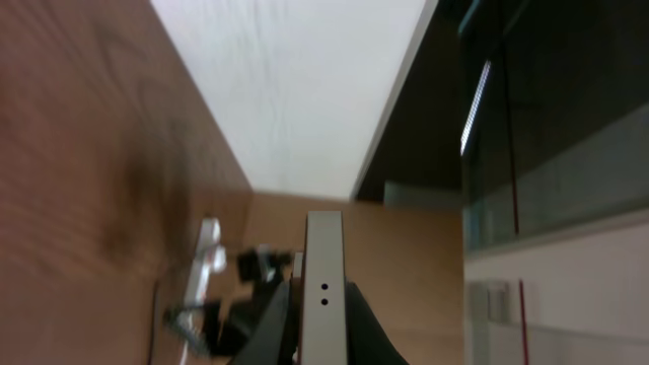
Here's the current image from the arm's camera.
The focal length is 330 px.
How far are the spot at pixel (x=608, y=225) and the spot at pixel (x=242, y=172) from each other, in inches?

It comes to 55.3 inches.

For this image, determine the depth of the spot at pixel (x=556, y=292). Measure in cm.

Maybe 265.0 centimetres.

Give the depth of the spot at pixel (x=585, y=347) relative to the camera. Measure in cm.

It's about 236.8 centimetres away.

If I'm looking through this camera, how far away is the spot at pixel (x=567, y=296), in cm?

The depth is 249.5 centimetres.

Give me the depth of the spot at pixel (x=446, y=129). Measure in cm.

The spot at pixel (x=446, y=129) sits about 140.3 centimetres away.

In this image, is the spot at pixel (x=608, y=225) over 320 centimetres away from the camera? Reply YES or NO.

NO

